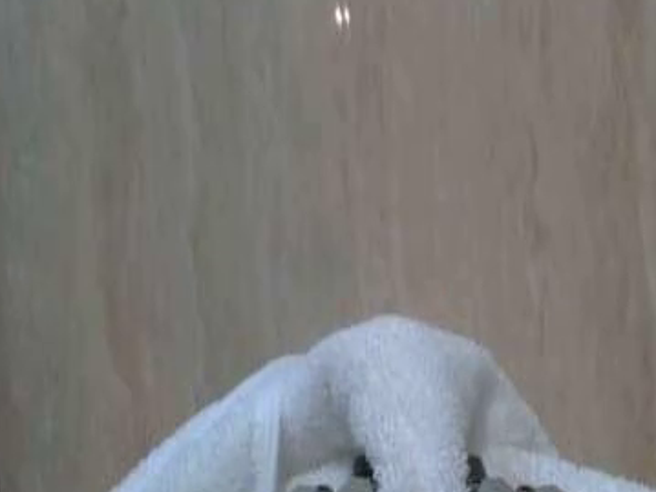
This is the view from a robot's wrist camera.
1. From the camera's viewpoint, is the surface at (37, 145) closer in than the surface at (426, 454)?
No
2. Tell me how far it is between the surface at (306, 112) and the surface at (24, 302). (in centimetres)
16.4 centimetres
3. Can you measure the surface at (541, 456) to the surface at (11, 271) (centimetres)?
27.0 centimetres
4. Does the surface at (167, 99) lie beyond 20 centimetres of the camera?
Yes
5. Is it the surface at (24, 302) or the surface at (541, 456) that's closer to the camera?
The surface at (541, 456)
